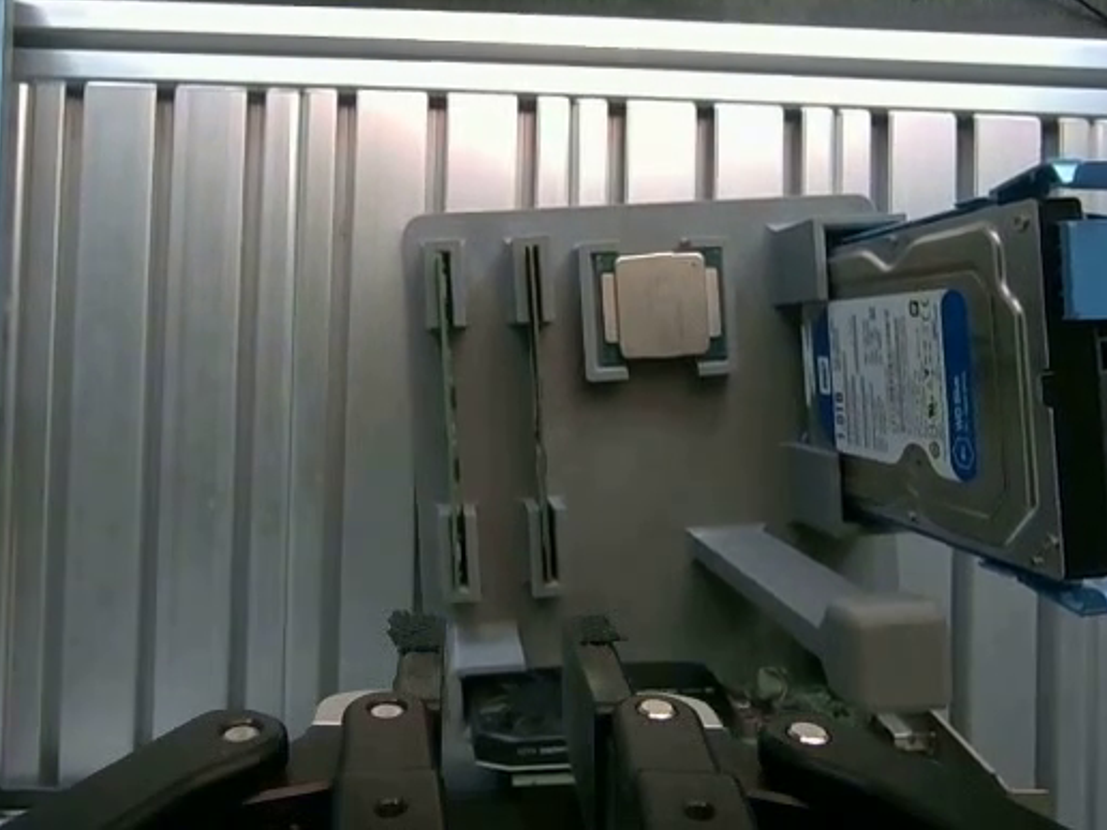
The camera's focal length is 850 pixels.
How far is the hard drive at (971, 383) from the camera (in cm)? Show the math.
Physical span: about 10.4 cm
Endpoints: (968, 204), (974, 551)
Apparent span = sqrt((974 - 968)^2 + (551 - 204)^2) = 347 px
Distance from the camera = focal length * physical span / apparent span = 850 * 10.4 / 347 = 25.5 cm
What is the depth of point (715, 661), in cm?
35.9
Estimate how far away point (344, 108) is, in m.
0.38
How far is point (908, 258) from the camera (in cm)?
27.7
